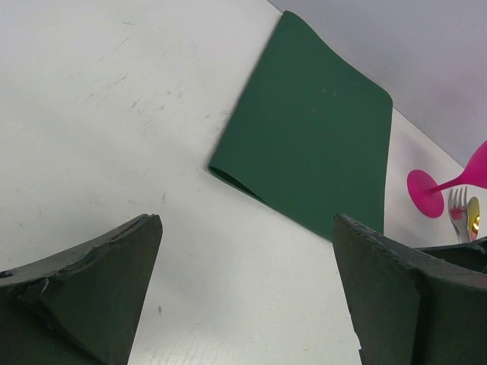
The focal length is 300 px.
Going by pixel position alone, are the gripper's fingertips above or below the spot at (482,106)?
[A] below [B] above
[A] below
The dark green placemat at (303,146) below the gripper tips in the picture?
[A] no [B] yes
[A] no
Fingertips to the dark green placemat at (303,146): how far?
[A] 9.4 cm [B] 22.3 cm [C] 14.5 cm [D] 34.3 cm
[B] 22.3 cm
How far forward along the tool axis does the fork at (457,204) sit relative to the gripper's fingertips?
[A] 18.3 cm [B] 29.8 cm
[A] 18.3 cm
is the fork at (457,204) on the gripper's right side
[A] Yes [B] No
[A] Yes
